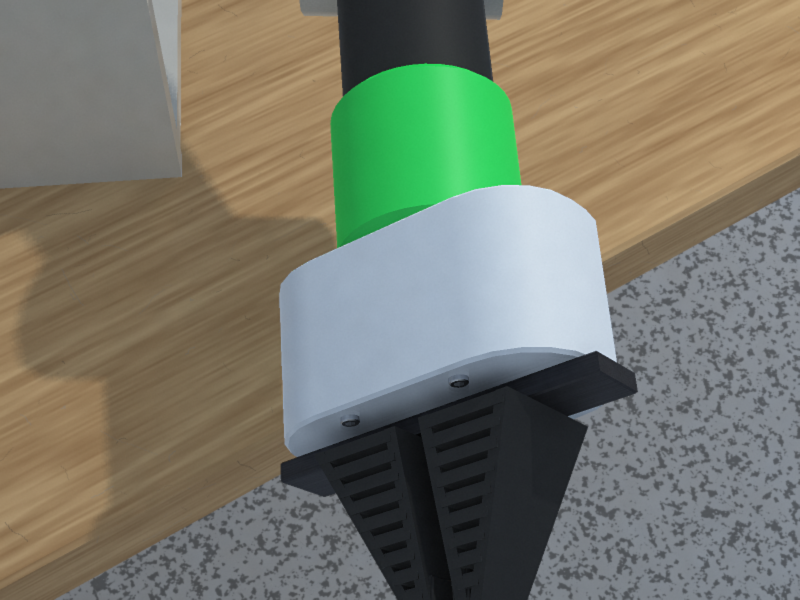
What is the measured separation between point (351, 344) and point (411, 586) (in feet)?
0.204

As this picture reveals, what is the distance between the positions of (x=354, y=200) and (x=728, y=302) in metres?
1.164

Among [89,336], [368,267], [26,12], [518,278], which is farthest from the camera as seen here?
[89,336]

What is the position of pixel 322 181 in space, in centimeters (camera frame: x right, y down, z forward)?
(-3.0, -4.6, 56.4)

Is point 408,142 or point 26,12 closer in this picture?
point 408,142

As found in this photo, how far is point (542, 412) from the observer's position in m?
0.352

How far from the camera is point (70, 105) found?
20.73 inches

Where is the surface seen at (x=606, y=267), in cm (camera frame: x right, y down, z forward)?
(7.9, -1.2, 55.0)

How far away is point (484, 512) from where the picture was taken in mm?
339

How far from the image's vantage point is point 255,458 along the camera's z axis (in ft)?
1.652

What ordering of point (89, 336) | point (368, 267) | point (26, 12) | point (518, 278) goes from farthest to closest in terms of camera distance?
point (89, 336), point (26, 12), point (368, 267), point (518, 278)

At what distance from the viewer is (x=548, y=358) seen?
342 mm

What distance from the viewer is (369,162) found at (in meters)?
0.383

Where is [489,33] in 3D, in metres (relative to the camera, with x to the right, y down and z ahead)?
(0.038, -0.112, 0.609)

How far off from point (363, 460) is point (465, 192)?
0.074 meters

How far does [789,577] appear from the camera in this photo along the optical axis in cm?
132.2

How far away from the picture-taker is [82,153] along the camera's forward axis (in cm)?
54.9

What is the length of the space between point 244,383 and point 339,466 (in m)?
0.152

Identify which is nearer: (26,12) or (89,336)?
(26,12)

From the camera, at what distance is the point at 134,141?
546 millimetres

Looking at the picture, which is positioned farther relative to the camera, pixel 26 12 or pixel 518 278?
pixel 26 12

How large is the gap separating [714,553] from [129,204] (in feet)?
2.997

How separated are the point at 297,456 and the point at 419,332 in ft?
0.193
